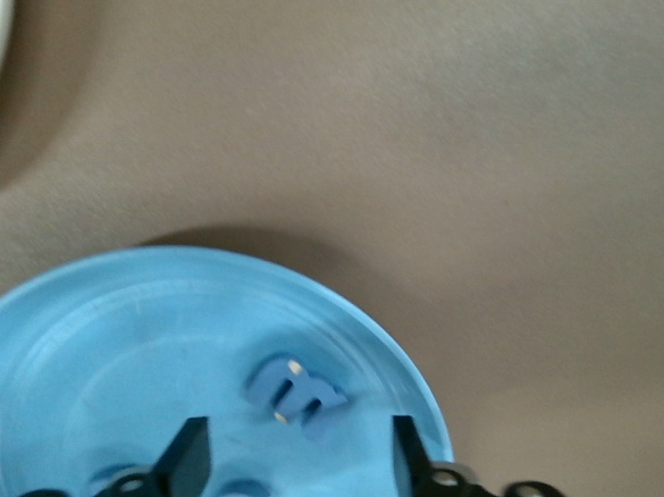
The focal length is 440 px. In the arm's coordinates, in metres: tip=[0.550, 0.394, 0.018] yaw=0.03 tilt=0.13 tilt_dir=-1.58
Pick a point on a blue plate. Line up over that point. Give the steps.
Blue plate: pixel (90, 363)
Going straight down, the gripper lands at: (301, 414)
Gap right in the image ≈ -0.082 m
Gap up in the image ≈ 0.022 m
Image right, in the arm's axes = (cos(yaw), sin(yaw)) = (cos(0.03), sin(0.03)) = (1.000, 0.030)
Image up, in the arm's axes = (-sin(yaw), cos(yaw)) = (-0.030, 1.000)
Move = gap right × image right + gap up × image up = -0.082 × (1.000, 0.030) + 0.022 × (-0.030, 1.000) = (-0.083, 0.020) m
Target = tip + move = (0.550, 0.394) + (-0.083, 0.020) = (0.467, 0.414) m
Distance to move = √((-0.083)² + 0.020²) = 0.085 m
Already lined up (within 0.02 m)? 0.085 ≥ 0.02, so no
